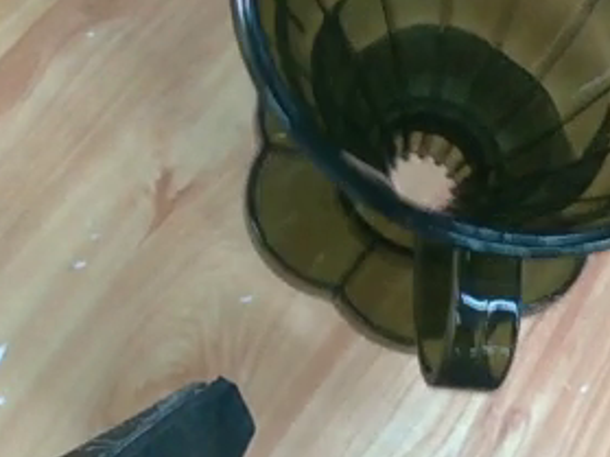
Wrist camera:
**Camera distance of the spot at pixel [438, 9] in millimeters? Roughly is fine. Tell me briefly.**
Estimated at 235 millimeters.

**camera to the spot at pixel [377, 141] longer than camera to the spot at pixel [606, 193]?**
yes

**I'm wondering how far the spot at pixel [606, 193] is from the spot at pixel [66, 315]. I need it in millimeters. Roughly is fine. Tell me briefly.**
Straight line: 190 millimeters.

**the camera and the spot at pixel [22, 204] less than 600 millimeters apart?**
yes

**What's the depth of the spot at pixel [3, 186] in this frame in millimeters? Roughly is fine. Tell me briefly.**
329 millimeters from the camera.

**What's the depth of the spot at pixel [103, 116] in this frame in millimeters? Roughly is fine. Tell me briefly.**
Depth: 343 millimeters.

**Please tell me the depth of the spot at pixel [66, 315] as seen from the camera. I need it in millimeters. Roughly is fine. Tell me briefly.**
Close to 320 millimeters.

